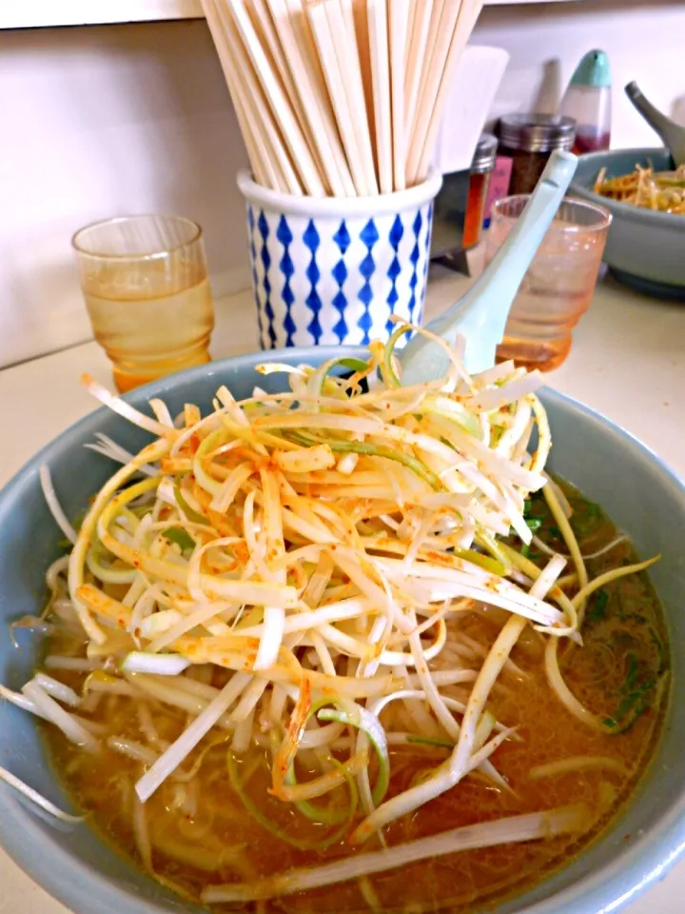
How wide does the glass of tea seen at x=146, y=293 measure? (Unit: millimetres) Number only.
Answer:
65
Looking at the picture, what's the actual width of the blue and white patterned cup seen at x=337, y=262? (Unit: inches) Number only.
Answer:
3.5
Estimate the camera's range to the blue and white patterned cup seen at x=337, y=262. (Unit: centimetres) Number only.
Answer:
44.3
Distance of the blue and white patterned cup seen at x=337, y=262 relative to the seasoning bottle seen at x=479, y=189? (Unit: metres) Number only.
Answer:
0.215
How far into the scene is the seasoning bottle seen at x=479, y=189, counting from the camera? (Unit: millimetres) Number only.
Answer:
616
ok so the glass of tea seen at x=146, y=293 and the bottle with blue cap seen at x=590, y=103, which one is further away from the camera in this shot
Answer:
bottle with blue cap
